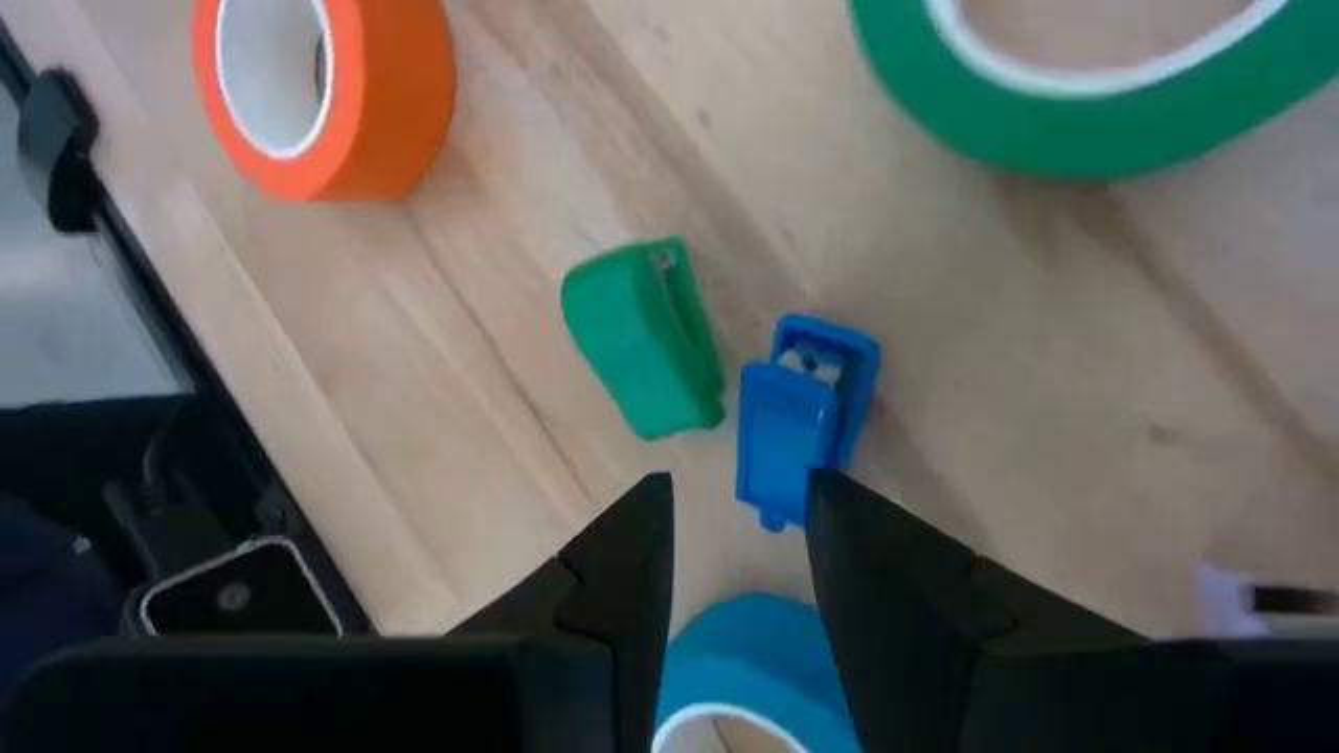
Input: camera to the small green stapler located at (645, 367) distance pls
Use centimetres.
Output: I'd say 12.8 cm.
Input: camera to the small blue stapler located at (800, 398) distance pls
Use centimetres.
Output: I'd say 11.1 cm.
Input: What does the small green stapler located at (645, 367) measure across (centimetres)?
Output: My estimate is 2.6 cm.
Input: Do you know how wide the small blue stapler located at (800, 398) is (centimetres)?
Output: The small blue stapler located at (800, 398): about 2.2 cm.
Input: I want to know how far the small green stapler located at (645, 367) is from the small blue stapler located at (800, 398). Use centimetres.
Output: Roughly 3.1 cm.
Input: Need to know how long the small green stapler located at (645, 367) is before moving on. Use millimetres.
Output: It's 38 mm long.
